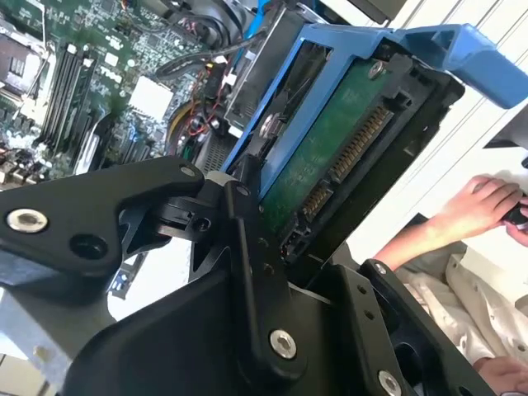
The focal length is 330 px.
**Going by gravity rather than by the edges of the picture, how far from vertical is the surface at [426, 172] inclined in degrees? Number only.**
90

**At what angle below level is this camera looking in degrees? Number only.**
57

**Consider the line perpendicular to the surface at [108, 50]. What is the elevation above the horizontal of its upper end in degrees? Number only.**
87

